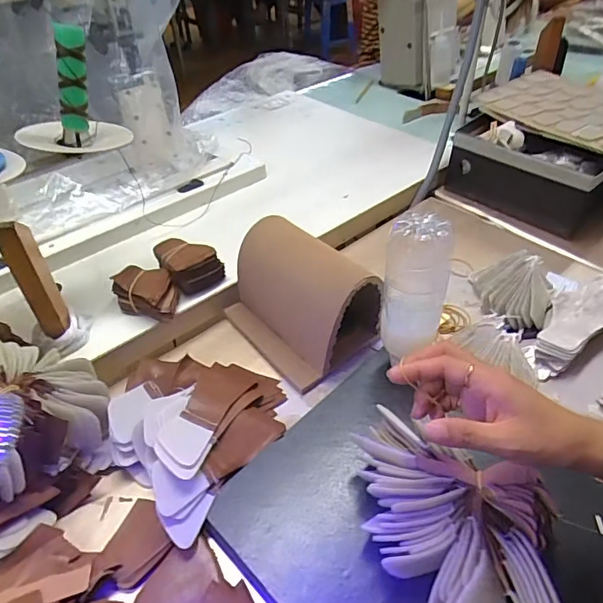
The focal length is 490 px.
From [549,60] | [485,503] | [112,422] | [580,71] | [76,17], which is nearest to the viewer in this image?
[485,503]

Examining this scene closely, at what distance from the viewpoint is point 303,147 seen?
0.998 meters

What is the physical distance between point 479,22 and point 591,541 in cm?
83.1

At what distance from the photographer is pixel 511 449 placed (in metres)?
0.331

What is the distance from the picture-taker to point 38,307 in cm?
56.8

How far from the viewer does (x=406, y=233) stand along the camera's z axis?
45.3 centimetres

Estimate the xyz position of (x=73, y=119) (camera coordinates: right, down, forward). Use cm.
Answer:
(-26.1, -20.8, 55.7)

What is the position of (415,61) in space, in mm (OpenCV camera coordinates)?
(273, -575, 1163)

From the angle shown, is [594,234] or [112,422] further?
[594,234]

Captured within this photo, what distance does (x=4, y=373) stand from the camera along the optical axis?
0.478 m

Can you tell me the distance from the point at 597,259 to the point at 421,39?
67.1 centimetres

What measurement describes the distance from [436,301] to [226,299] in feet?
1.048

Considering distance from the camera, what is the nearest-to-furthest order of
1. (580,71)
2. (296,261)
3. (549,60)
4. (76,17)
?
(296,261), (76,17), (549,60), (580,71)

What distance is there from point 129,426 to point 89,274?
1.066 ft

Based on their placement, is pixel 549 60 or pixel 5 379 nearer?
pixel 5 379

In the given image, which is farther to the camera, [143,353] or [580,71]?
[580,71]

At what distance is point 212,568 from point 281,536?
0.221 feet

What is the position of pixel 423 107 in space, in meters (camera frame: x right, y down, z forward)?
(0.278, -0.440, 1.105)

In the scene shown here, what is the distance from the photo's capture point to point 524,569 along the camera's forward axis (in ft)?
1.209

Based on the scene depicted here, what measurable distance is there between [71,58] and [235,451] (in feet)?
1.491

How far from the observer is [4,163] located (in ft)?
1.715

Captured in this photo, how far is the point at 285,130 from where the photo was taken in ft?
3.520

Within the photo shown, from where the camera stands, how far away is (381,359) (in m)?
0.599
